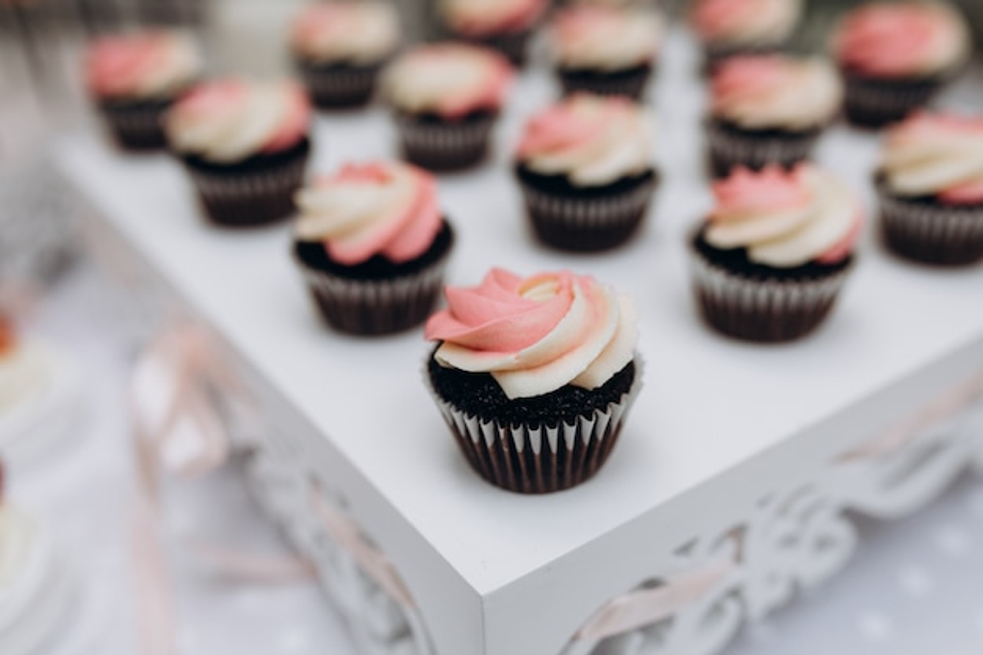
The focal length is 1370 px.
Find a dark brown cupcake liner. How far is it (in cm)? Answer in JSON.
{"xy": [539, 445], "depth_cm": 32.4}
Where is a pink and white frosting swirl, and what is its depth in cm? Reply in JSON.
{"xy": [536, 332], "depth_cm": 32.5}
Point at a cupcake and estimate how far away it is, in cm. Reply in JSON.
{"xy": [534, 376], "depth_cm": 32.2}
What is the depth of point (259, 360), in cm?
39.0
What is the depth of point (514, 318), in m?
0.325
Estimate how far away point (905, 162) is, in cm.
43.2
